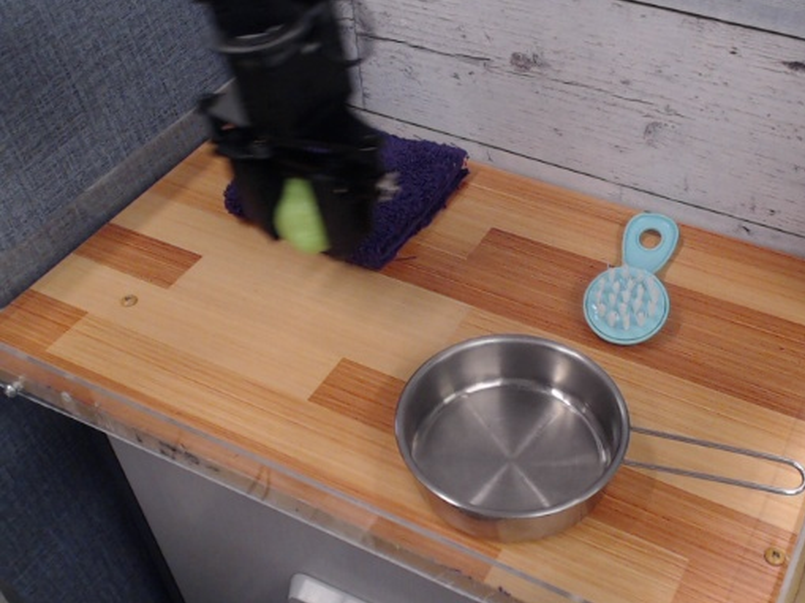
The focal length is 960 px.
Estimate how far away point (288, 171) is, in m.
0.439
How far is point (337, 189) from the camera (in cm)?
41.6
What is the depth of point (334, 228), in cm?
43.5
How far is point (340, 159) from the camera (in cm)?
41.5
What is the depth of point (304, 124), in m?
0.413
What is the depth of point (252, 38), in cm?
38.2
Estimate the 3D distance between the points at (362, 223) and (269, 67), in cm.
9.2
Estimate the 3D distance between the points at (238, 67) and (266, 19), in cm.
2.9
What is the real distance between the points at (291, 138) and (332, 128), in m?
0.018
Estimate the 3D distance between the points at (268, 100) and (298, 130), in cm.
1.7
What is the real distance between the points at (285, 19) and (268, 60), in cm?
1.8
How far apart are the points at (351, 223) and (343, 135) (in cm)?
5.1
